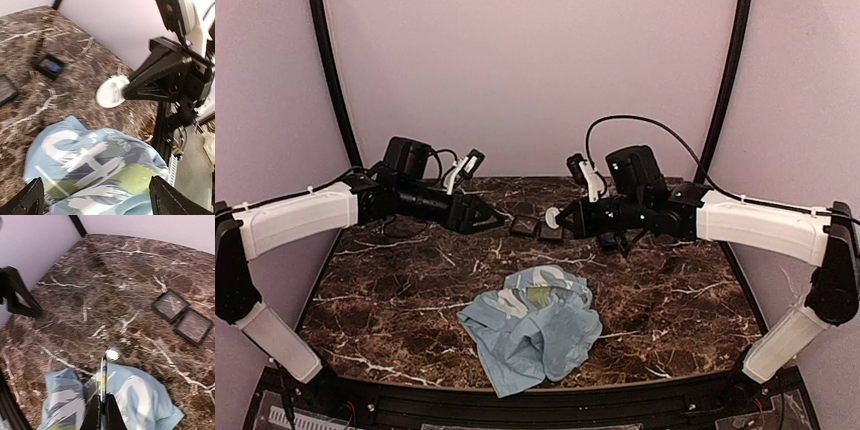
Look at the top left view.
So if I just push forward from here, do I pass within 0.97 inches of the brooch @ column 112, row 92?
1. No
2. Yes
1
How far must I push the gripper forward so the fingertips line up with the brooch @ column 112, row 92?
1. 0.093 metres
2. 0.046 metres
1
